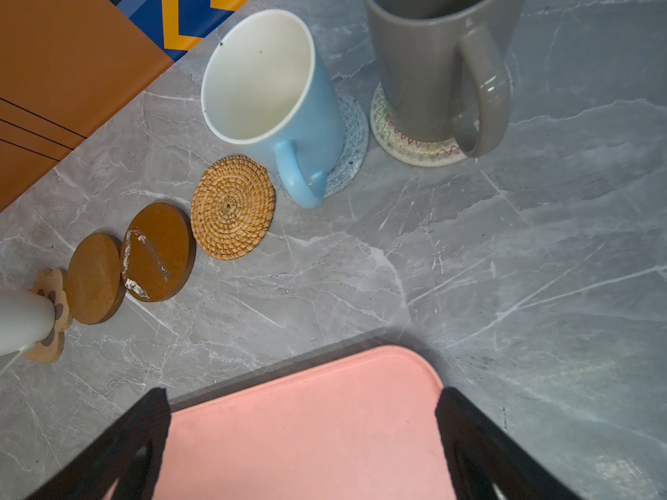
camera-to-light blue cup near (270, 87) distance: 212 mm
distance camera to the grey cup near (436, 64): 150 mm
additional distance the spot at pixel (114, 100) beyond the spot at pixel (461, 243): 162 mm
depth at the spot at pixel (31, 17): 273 mm
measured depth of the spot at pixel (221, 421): 264 mm
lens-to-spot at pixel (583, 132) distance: 213 mm
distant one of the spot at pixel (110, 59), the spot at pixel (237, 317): the spot at pixel (110, 59)
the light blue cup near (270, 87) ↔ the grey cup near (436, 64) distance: 123 mm
